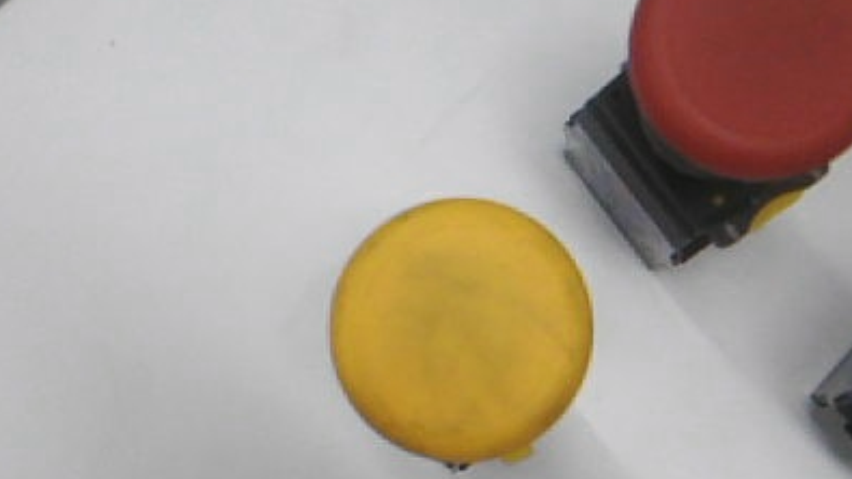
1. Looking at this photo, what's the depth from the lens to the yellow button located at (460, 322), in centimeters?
roughly 15.0 centimeters
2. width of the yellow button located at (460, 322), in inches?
roughly 1.5 inches
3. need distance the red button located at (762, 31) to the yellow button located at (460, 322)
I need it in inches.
roughly 2.4 inches
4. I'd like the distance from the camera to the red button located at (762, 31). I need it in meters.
roughly 0.153 meters
